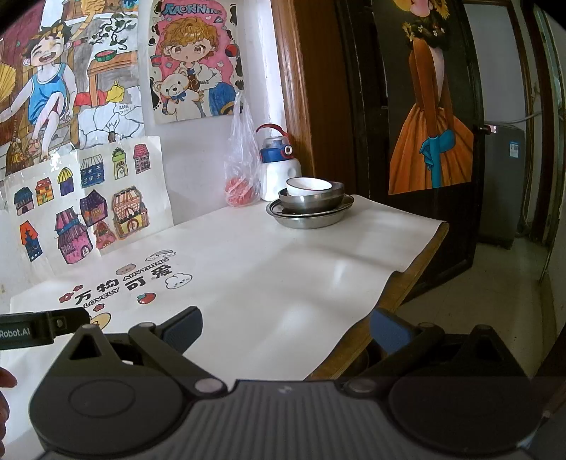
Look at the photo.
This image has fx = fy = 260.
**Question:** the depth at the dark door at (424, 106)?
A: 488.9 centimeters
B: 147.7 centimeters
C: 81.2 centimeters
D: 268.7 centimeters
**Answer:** C

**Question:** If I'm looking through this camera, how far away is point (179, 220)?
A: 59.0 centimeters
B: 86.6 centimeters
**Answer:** A

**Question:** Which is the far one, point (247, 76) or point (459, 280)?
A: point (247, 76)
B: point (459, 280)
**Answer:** B

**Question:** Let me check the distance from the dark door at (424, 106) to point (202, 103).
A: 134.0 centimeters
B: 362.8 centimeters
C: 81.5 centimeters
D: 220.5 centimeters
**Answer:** C

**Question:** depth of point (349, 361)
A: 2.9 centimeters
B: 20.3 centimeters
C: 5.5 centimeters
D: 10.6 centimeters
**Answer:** B

